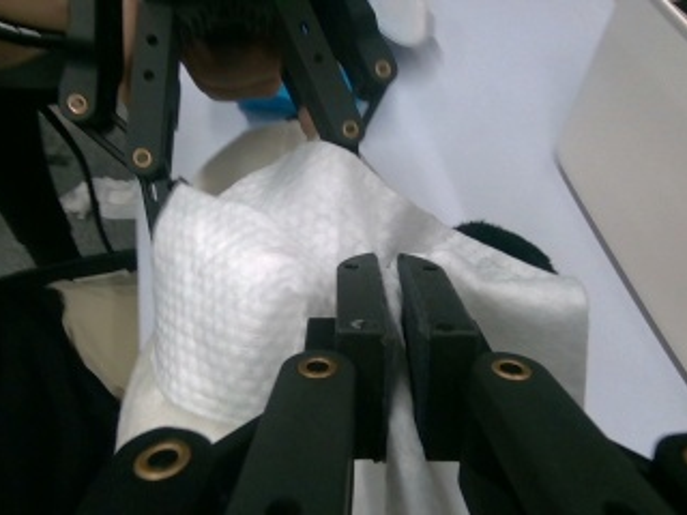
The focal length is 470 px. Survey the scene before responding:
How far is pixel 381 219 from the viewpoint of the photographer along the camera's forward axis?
5.17 inches

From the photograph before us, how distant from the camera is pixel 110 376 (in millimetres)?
393

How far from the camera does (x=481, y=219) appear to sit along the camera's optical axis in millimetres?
349

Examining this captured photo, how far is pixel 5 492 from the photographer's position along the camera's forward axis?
315mm

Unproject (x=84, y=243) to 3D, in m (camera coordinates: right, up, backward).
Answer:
(-0.638, 0.034, -1.140)

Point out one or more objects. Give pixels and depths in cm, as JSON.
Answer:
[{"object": "wipe", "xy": [239, 280], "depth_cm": 10.1}]

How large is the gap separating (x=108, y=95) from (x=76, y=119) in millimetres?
14

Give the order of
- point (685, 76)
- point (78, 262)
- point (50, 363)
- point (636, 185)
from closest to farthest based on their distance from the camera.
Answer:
point (685, 76) → point (636, 185) → point (50, 363) → point (78, 262)

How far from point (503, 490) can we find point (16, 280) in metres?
0.63

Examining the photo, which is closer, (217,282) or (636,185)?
(217,282)

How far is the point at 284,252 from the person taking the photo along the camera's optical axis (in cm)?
10.6

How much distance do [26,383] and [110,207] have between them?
95.2cm

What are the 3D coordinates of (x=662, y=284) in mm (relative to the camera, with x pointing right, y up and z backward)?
(191, -16, -280)

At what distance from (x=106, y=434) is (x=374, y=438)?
1.207ft

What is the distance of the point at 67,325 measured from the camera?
1.323 ft

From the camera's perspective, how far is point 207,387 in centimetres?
10.9

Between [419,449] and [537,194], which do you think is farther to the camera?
[537,194]

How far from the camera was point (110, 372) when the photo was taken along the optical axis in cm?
39.3
